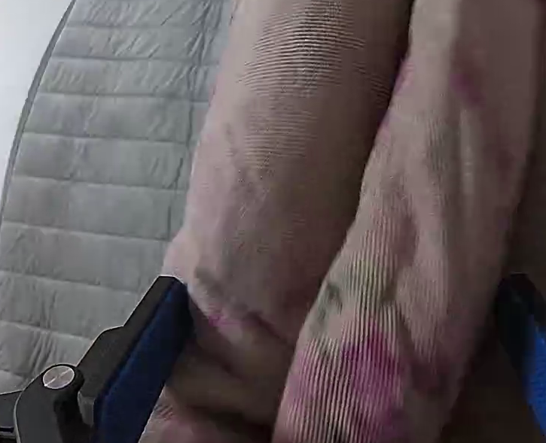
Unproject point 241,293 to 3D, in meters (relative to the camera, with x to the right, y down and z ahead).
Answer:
(-0.007, 0.017, 0.106)

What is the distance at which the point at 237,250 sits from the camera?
0.106 metres

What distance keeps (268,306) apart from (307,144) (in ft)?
0.124

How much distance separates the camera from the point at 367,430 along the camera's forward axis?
8.5 cm

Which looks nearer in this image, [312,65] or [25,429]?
[25,429]

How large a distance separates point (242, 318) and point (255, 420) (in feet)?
0.085

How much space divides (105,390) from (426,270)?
6.5 centimetres

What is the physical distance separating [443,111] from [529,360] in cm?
5.7

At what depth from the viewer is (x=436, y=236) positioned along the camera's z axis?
88 millimetres

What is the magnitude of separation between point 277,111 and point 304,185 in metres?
0.018

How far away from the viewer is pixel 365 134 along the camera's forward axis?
4.05 inches

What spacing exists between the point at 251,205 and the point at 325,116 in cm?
2.6

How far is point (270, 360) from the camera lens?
0.343ft

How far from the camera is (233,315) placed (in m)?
0.106

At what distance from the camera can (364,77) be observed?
0.100 m

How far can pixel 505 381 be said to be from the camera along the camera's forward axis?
0.105m

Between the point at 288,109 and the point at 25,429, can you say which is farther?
the point at 288,109

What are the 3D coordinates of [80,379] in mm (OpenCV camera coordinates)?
(-36, 30, 78)

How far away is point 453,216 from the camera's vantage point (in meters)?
0.088

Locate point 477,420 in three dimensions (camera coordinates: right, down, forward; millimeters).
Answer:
(53, 57, 110)
